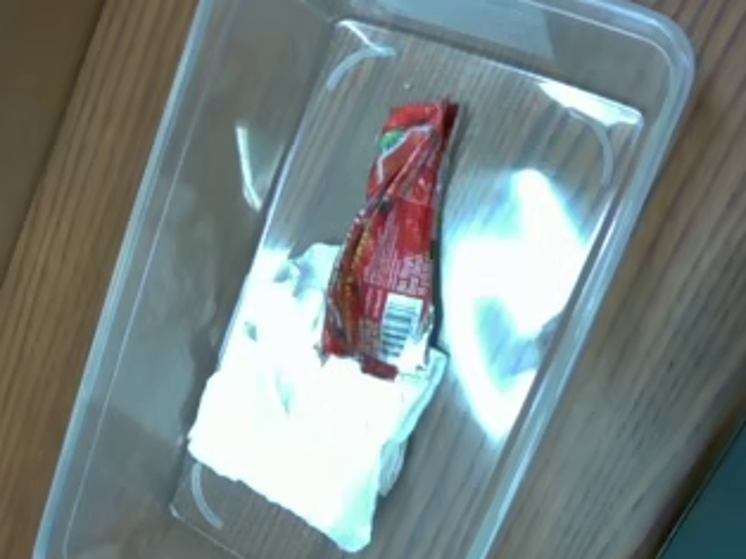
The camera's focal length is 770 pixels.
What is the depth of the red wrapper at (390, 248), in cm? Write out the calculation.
True span ≈ 12.9 cm
Opposite edges: (371, 373), (413, 105)
Apparent span = sqrt((413 - 371)^2 + (373 - 105)^2) = 271 px
Depth = focal length * true span / apparent span = 770 * 12.9 / 271 = 36.7 cm
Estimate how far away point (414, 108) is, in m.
0.367
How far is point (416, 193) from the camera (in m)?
0.356
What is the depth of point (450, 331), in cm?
38.0
